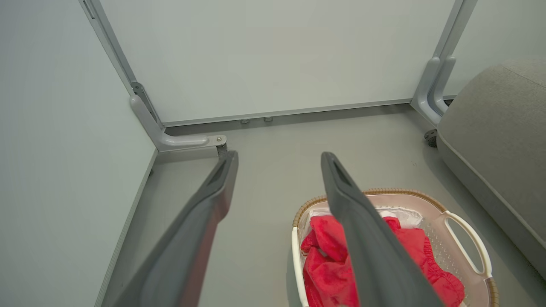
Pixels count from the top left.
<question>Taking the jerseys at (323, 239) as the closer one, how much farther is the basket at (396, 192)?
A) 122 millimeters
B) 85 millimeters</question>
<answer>B</answer>
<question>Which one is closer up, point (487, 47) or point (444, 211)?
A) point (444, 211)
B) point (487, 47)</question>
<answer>A</answer>
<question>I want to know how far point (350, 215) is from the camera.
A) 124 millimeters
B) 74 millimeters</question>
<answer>B</answer>
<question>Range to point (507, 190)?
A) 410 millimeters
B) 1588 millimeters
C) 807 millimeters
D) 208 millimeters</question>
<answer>A</answer>
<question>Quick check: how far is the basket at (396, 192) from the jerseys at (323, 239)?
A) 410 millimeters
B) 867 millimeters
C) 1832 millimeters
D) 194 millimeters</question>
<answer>D</answer>
